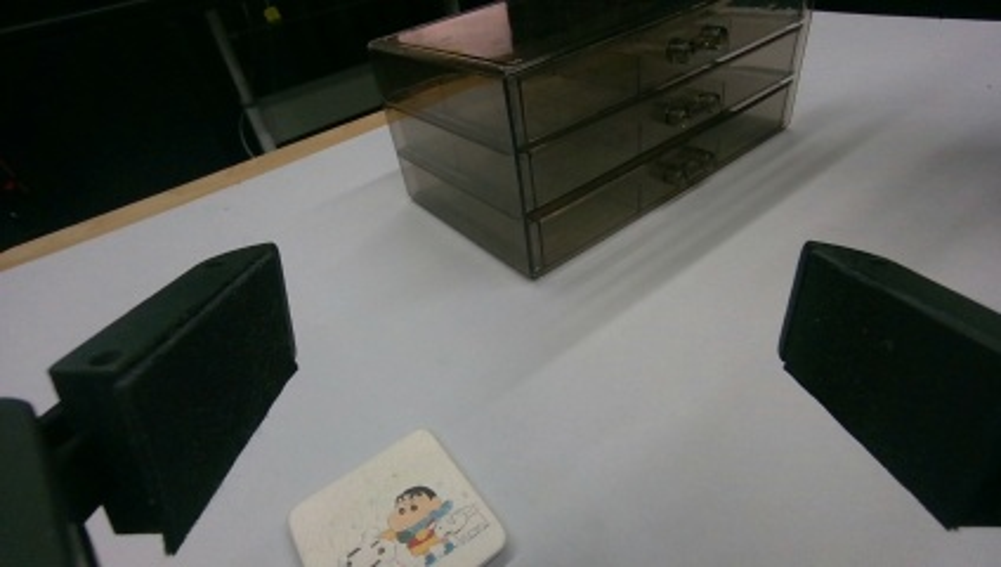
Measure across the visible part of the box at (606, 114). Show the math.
True span ≈ 26.4 cm
Opposite edges: (404, 170), (798, 61)
Span in the image = sqrt((798 - 404)^2 + (170 - 61)^2) = 409 px
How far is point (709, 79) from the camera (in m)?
0.283
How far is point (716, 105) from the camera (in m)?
0.297
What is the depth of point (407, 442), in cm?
19.6
